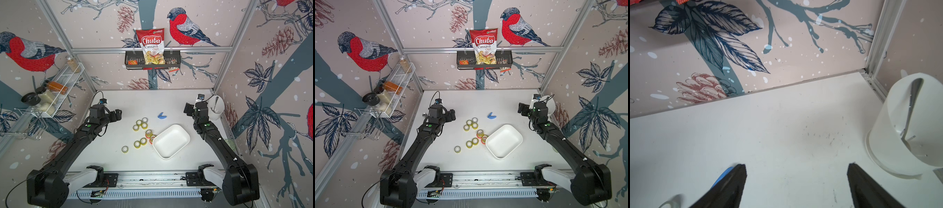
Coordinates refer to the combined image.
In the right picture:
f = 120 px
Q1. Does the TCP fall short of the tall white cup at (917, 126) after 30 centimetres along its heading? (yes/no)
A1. No.

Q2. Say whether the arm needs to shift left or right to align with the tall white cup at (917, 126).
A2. Right.

